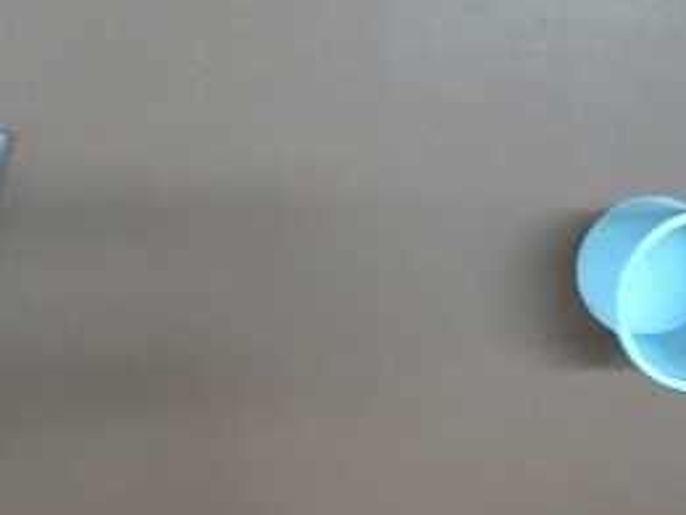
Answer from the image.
Operator: Estimate, in the real 3D scene, the distance from the point at x=166, y=382 to the point at x=448, y=363. Tell me briefly.
Robot: approx 16.3 centimeters
Operator: Give the 3D distance separating the point at x=348, y=358 and the point at x=182, y=127. Tell me briefly.
Robot: It comes to 16.0 centimeters.
Operator: What's the distance to the point at x=182, y=127 from the camera position? Tell me briefly.
Robot: That's 56.1 centimeters.
Operator: How far from the camera would you say the point at x=166, y=382 is? Tell me briefly.
Robot: I'd estimate 58.9 centimeters.
